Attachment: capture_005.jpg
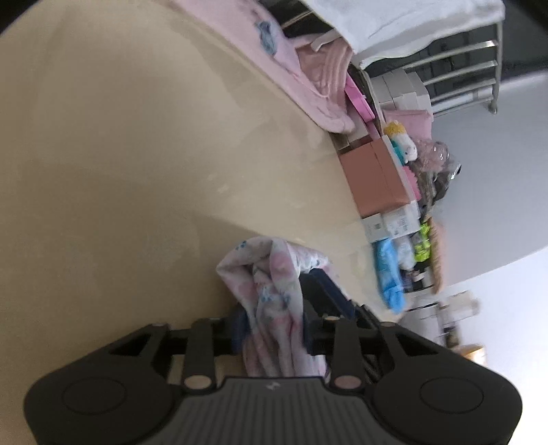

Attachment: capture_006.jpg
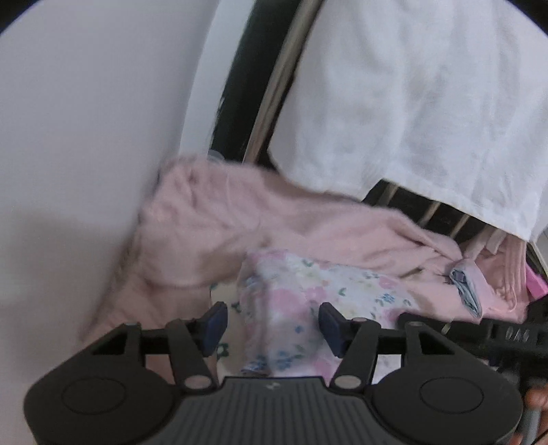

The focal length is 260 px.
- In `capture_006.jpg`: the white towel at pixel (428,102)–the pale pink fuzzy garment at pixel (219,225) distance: 32 cm
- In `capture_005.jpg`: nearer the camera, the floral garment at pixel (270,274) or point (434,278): the floral garment at pixel (270,274)
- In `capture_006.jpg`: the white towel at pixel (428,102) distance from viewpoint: 26 cm
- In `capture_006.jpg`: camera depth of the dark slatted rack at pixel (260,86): 32 cm
